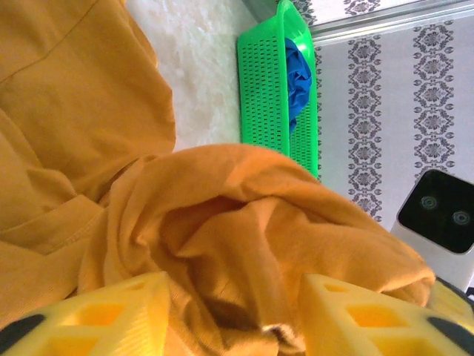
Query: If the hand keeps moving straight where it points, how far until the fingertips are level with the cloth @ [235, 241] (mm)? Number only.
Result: 16
